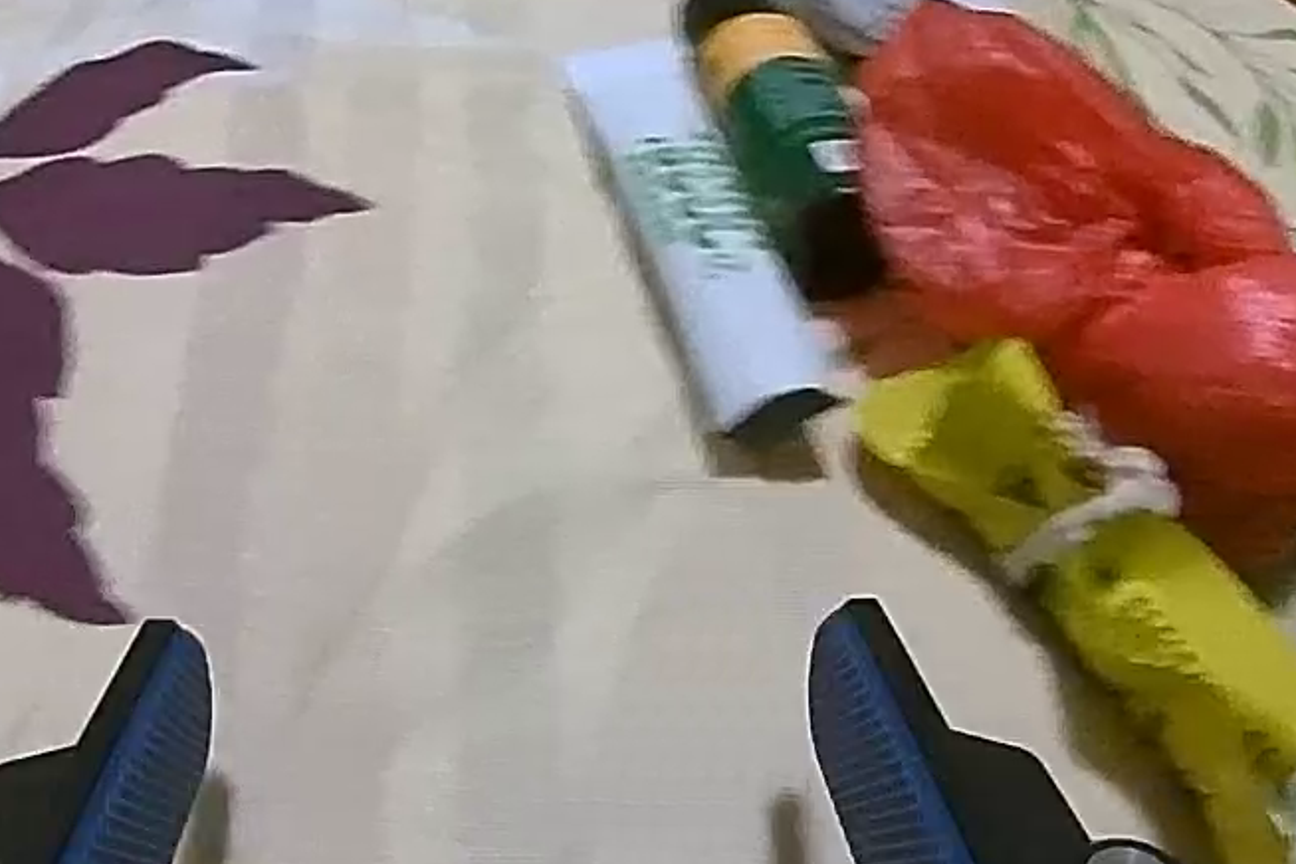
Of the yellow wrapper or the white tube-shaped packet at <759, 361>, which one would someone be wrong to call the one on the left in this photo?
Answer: The yellow wrapper.
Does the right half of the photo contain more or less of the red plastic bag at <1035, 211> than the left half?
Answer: More.
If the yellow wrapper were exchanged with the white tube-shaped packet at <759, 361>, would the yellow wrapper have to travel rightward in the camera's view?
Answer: No.
